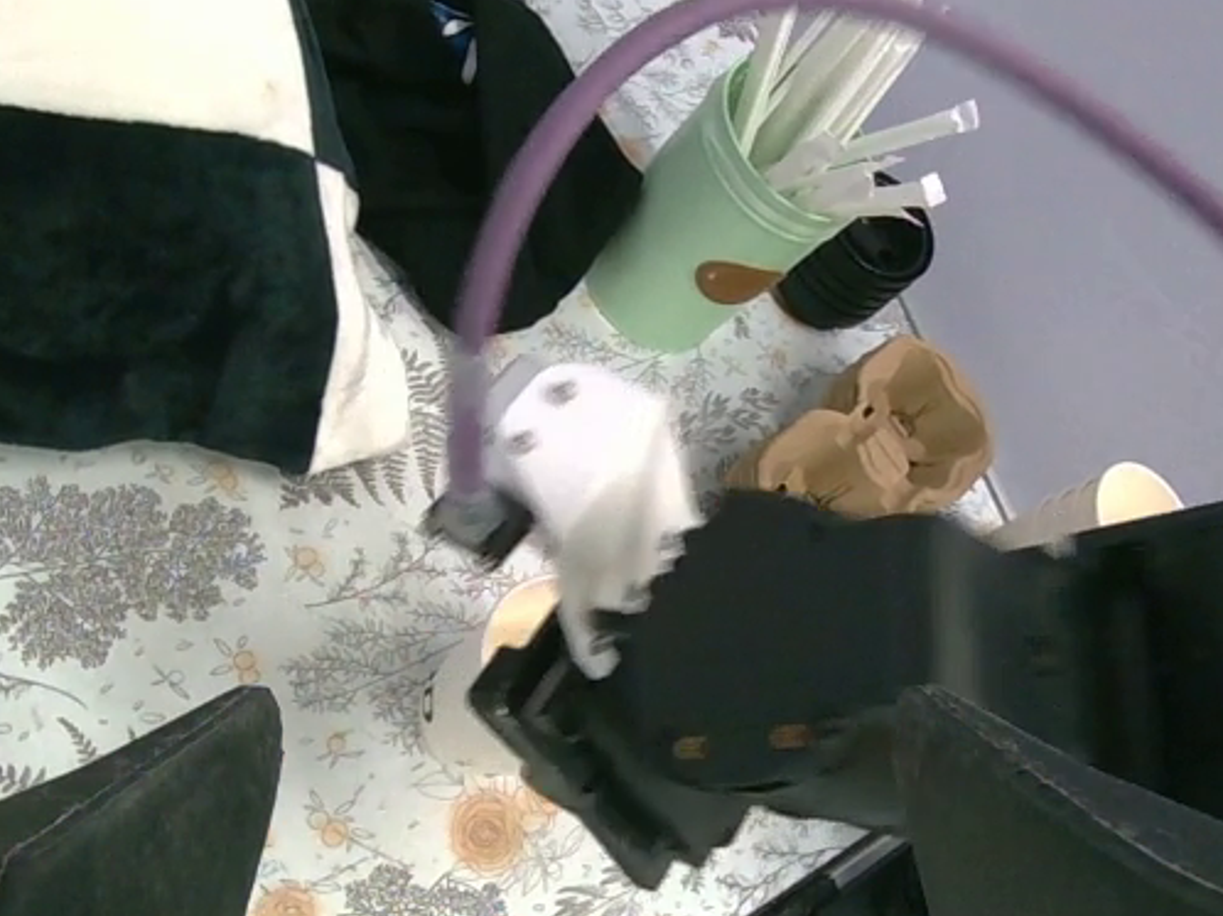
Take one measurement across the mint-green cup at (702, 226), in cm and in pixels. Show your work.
True span ~ 9.5 cm
Edges: (649, 164), (757, 292)
Span in pixels = sqrt((757 - 649)**2 + (292 - 164)**2) = 167 px
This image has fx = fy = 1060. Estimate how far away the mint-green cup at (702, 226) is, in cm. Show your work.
Depth = focal length * true span / span in pixels = 1060 * 9.5 / 167 = 60.3 cm
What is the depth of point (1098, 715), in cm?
20.6
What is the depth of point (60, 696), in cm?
45.5
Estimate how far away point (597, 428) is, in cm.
26.8
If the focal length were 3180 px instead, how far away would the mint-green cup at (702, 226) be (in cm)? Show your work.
Depth = focal length * true span / span in pixels = 3180 * 9.5 / 167 = 180.9 cm
